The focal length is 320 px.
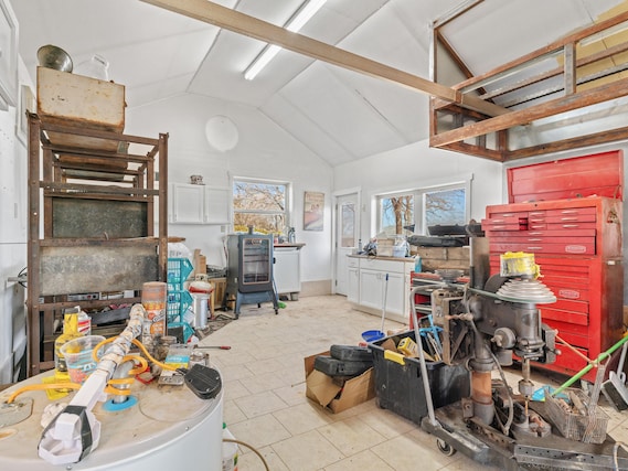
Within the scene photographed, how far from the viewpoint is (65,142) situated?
2.05 m

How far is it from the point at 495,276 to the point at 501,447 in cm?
85

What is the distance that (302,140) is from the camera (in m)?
6.54

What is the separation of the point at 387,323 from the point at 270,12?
4.17 m

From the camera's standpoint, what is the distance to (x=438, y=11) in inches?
126

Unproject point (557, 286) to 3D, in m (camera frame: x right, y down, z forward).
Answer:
(2.07, 0.43, 2.79)

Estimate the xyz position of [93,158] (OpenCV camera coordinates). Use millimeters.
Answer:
(-1622, -567, 2355)

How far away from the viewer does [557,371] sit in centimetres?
273

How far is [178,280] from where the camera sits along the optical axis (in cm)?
324

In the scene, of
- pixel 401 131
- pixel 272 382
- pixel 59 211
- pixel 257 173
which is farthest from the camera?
pixel 257 173

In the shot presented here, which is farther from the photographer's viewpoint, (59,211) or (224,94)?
(224,94)

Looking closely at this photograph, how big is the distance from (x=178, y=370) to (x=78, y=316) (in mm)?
523

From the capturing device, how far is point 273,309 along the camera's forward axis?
17.8 feet

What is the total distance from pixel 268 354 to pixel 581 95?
3446 millimetres

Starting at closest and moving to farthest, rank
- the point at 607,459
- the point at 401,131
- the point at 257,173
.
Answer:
the point at 607,459 → the point at 401,131 → the point at 257,173

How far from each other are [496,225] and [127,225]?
10.8ft

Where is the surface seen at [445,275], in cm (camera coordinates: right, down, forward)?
(104, 32, 260)

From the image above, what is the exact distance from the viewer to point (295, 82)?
5148mm

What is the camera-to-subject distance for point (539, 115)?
101 inches

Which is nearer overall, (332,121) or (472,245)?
(472,245)

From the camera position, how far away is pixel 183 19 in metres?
3.02

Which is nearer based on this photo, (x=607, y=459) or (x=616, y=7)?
(x=607, y=459)

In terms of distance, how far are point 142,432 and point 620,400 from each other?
3.15 meters
